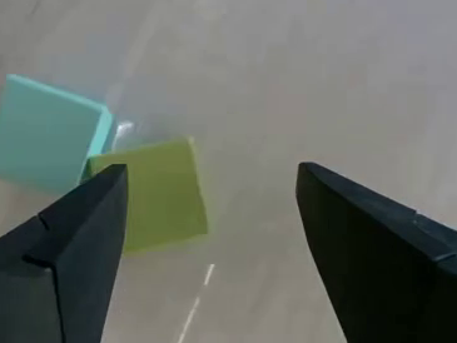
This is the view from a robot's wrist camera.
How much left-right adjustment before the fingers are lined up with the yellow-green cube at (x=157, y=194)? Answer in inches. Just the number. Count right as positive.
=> -0.7
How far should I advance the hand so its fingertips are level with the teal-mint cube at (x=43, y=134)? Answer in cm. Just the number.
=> 1.4
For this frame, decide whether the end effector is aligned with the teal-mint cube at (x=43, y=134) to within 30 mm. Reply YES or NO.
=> NO.
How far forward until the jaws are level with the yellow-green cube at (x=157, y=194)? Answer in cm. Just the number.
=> 1.5
